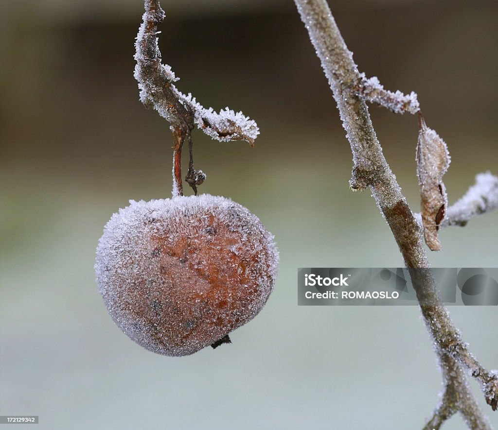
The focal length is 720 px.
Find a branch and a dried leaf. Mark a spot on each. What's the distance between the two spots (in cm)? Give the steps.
Branch: at (388, 96), depth ≈ 22.6 cm
Dried leaf: at (432, 181), depth ≈ 23.6 cm
Gap in the image plane ≈ 3.1 cm
Depth gap = 23.6 − 22.6 = 1.0 cm
Total distance = √(gap in the image plane² + depth gap²) = √(3.1² + 1.0²) = 3.3 cm
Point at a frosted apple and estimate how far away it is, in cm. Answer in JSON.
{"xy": [185, 270], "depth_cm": 27.7}
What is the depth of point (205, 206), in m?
0.29
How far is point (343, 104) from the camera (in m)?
0.24
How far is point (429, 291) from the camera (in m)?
0.27
